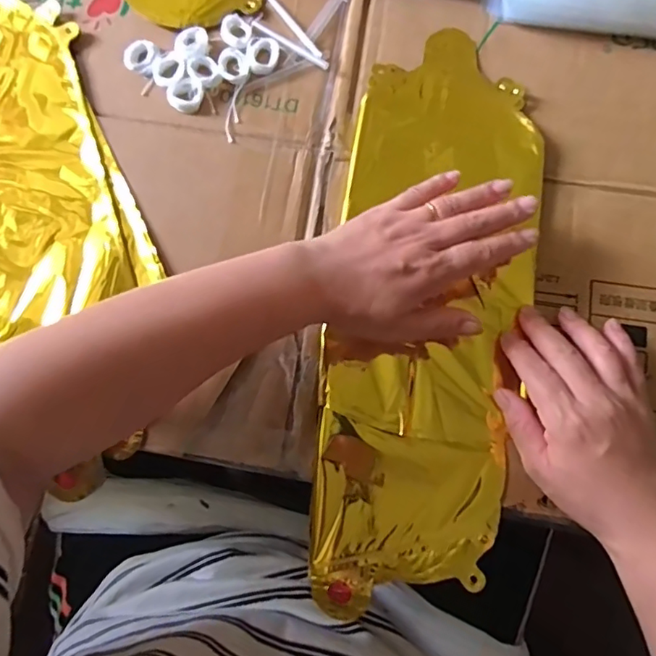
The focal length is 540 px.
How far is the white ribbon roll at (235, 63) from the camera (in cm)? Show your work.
Opposite edges: (233, 48), (233, 84)
True size ≈ 2.9 cm
Size in pixels = 84 - 48 = 36 px
Depth = focal length × true size / size in pixels = 540 × 2.9 / 36 = 43.5 cm
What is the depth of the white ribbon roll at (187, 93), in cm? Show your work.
Opposite edges: (166, 95), (204, 95)
True size ≈ 3.0 cm
Size in pixels = 204 - 166 = 38 px
Depth = focal length × true size / size in pixels = 540 × 3.0 / 38 = 42.6 cm
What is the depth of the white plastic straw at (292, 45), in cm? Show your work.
Opposite edges: (251, 22), (328, 68)
True size ≈ 7.3 cm
Size in pixels = √((328 - 251)² + (68 - 22)²) = 90 px
Depth = focal length × true size / size in pixels = 540 × 7.3 / 90 = 43.8 cm
